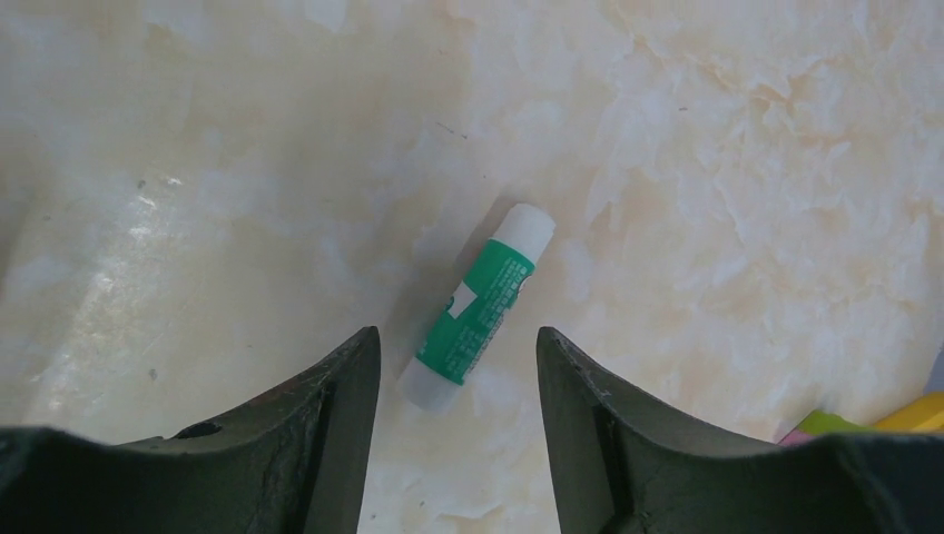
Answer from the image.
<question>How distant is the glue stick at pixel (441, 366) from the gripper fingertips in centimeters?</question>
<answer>1.5</answer>
